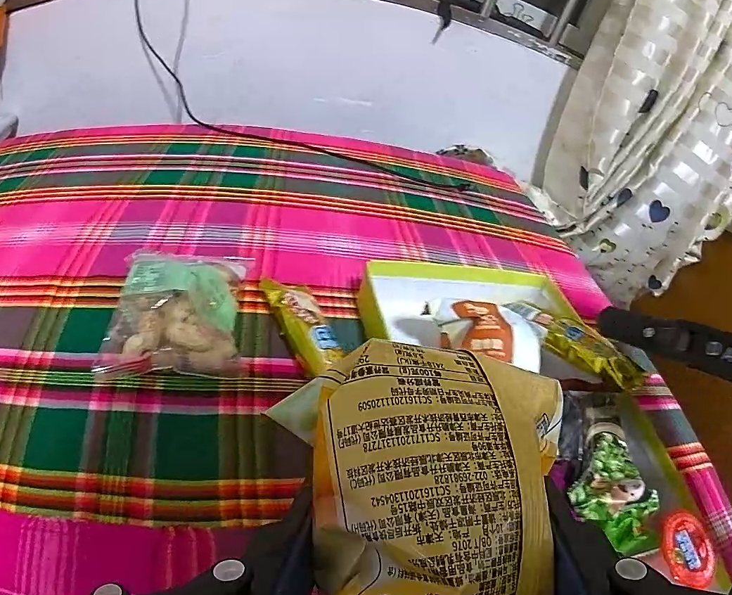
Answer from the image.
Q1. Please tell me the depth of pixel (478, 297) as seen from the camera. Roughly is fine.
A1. 31 centimetres

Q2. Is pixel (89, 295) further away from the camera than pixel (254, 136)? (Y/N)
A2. N

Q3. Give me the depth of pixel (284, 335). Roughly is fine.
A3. 26 centimetres

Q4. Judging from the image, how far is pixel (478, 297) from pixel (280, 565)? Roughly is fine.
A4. 26 centimetres

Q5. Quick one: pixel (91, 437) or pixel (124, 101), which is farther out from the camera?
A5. Pixel (124, 101)

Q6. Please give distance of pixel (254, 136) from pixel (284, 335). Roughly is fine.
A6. 34 centimetres

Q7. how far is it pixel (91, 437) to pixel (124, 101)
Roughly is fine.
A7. 65 centimetres

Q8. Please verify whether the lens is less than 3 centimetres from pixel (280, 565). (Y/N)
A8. N

